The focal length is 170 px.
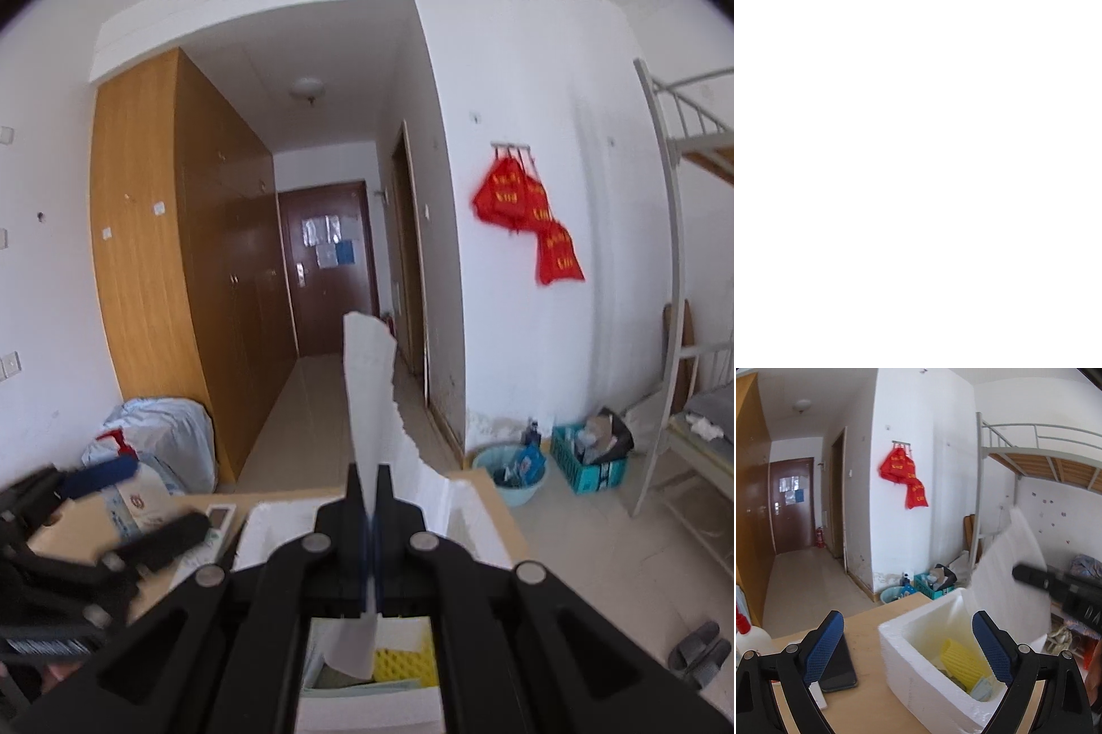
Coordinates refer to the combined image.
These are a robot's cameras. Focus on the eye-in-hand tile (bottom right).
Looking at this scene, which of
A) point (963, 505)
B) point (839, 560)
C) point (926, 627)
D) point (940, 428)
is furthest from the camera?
point (839, 560)

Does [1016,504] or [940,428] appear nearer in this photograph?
[940,428]

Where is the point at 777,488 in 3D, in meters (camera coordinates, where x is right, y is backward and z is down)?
(-2.879, -2.518, -1.384)

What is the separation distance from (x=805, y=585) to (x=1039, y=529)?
120.22 inches

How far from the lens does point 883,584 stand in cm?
174.1

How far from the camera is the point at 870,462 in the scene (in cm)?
130.4

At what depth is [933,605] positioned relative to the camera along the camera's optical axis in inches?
9.95

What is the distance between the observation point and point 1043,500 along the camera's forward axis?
1636 mm

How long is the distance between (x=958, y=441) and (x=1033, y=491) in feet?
3.661

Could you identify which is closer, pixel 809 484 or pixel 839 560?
pixel 839 560

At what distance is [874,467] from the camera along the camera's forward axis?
133.8 cm

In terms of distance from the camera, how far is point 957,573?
77.95 inches

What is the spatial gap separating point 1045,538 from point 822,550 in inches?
149.97

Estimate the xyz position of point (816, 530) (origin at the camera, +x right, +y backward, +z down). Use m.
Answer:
(-2.270, -3.355, -0.500)

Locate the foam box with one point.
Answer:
(906, 649)

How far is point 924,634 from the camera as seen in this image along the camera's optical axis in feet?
0.785

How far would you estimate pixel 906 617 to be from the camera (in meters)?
0.221

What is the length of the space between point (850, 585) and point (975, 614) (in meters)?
2.134
